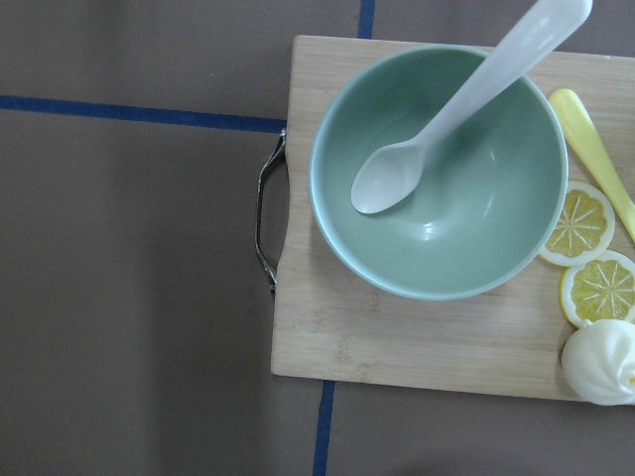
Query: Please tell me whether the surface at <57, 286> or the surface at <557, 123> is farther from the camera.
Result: The surface at <57, 286>
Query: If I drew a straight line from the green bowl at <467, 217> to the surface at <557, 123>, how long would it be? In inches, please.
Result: Roughly 3.0 in
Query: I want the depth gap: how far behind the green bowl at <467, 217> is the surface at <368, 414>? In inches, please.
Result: Roughly 2.1 in
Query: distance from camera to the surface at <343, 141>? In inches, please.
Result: Roughly 10.8 in
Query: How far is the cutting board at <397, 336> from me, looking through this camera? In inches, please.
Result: Roughly 12.9 in
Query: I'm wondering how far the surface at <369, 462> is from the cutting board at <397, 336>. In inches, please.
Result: Roughly 4.1 in
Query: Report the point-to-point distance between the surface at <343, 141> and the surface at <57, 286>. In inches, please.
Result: Roughly 9.6 in
